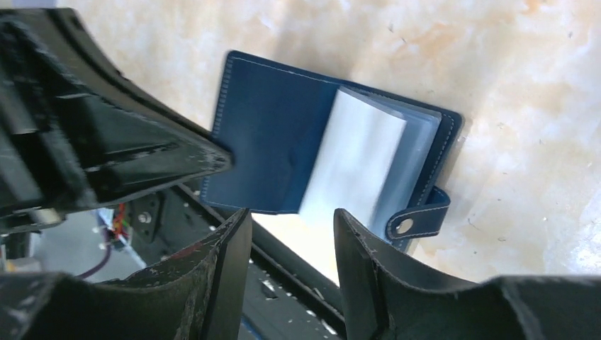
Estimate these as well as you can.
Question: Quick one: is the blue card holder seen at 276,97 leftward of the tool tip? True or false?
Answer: true

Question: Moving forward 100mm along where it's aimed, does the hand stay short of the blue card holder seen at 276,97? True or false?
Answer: false

